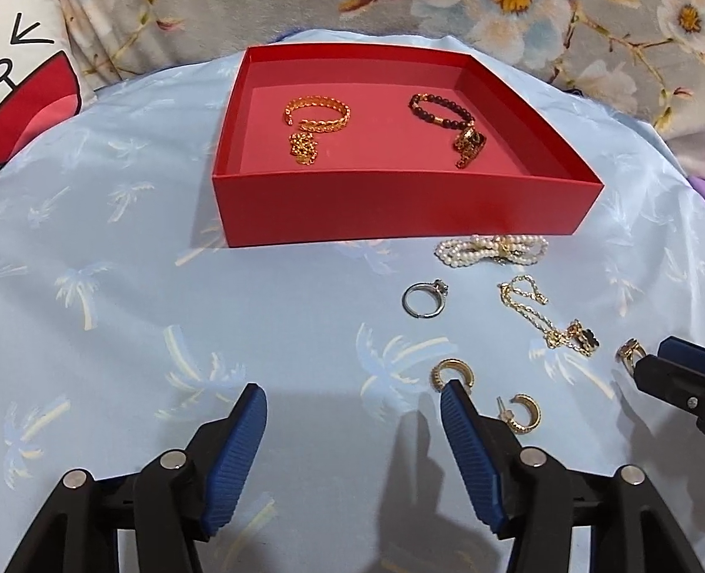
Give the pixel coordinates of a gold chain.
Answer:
(303, 147)

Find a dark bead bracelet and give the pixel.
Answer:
(440, 109)

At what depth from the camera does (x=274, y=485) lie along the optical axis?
11.1 cm

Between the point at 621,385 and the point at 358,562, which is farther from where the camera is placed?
the point at 621,385

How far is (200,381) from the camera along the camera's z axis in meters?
0.136

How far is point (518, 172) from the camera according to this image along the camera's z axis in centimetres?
27.3

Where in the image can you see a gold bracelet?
(317, 114)

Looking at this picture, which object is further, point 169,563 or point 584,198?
point 584,198

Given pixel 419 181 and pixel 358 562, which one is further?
pixel 419 181

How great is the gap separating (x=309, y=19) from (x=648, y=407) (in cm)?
52.7

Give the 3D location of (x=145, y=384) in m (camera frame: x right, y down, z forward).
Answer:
(-0.088, 0.041, 0.131)

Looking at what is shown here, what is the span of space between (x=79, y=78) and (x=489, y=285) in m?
0.549

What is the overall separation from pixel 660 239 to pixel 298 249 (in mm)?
320

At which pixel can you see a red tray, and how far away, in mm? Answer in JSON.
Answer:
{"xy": [398, 202], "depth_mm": 187}

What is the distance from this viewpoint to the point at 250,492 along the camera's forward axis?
108 millimetres

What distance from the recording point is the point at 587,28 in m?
0.326

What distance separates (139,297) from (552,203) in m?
0.248

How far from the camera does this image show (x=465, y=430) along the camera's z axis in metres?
0.090

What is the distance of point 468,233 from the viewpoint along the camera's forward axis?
213 millimetres

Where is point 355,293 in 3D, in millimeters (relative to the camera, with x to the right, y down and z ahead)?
(1, 4, 177)

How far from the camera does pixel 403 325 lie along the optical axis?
165 millimetres
